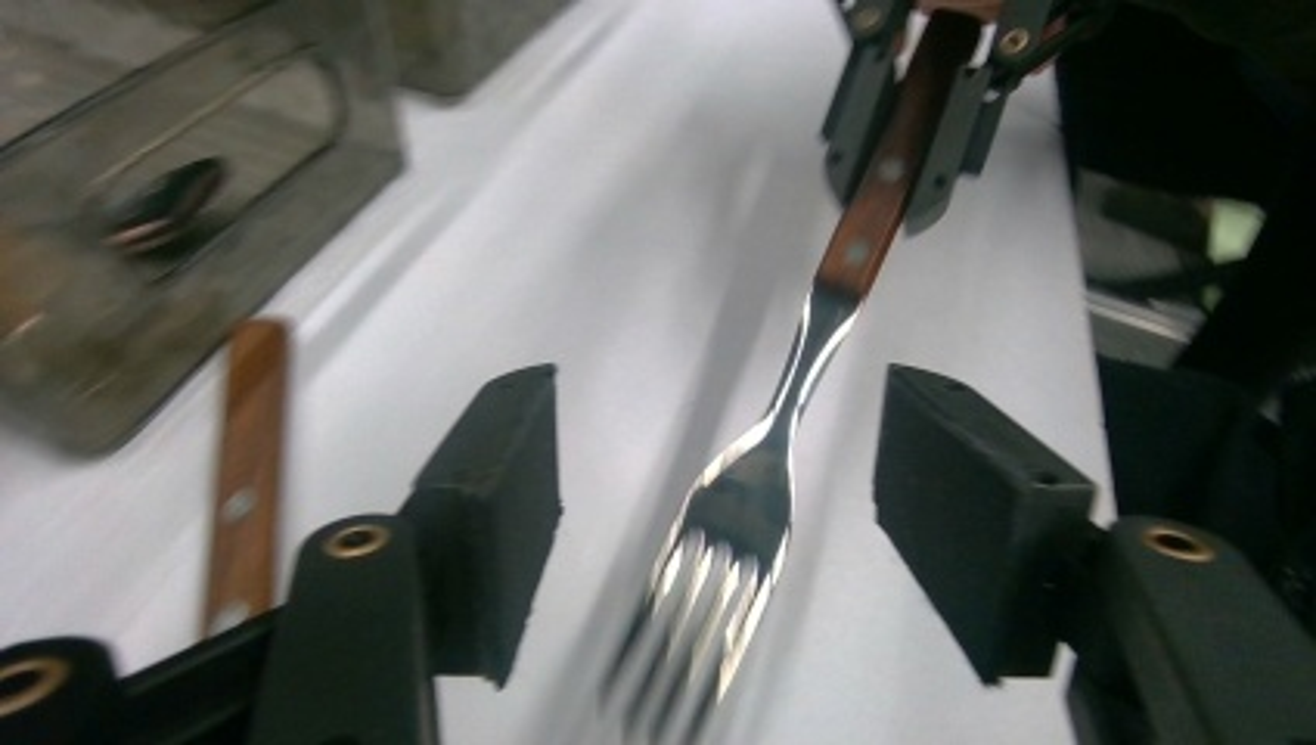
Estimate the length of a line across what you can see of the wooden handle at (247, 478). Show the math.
True size ≈ 1.5 cm
Opposite edges: (217, 475), (279, 482)
Size in the image = √((279 - 217)² + (482 - 475)²) = 62 px
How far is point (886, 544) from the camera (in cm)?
18.6
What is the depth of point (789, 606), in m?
0.172
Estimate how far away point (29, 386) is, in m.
0.150
